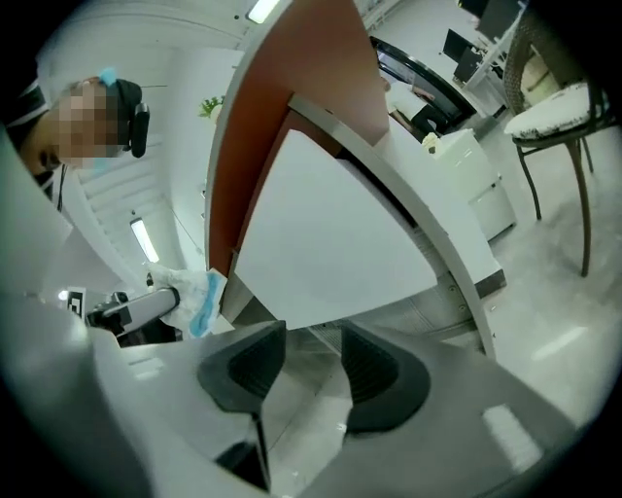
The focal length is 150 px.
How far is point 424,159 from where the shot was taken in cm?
32.8

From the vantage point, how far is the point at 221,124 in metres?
0.070

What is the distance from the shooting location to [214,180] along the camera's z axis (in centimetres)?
9.9

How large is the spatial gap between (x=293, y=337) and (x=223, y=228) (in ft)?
2.497

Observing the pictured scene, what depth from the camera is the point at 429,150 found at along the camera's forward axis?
1.671 ft

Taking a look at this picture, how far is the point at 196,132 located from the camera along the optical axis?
27.14 inches

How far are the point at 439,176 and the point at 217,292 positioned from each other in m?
0.580

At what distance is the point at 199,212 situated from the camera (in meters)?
1.112

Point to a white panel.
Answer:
[331,234]

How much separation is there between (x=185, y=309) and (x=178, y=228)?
2.520m

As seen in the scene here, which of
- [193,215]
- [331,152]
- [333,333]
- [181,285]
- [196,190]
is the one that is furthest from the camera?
[193,215]

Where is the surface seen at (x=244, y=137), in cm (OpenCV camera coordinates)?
(-4.8, -7.9, 8.7)

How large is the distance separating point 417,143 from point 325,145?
0.431 metres

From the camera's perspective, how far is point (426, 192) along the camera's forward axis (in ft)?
1.179

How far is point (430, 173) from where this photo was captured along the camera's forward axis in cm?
33.6

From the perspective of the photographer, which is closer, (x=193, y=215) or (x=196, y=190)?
(x=196, y=190)

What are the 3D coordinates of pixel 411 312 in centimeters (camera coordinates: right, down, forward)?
(12.3, 8.1, 15.0)

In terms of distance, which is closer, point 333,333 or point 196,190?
point 333,333
